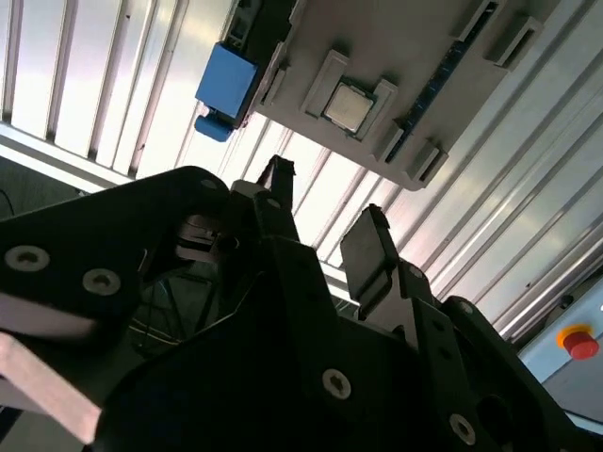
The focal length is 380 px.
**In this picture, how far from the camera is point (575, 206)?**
It's roughly 367 mm from the lens.

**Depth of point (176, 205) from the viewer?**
About 94 mm from the camera.

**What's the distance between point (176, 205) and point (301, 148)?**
roughly 265 mm

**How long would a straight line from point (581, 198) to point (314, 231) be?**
Straight line: 265 mm.

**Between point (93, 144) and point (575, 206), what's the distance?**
Roughly 475 mm.

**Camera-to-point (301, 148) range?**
Close to 348 mm.

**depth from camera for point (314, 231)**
I'd say 393 mm.

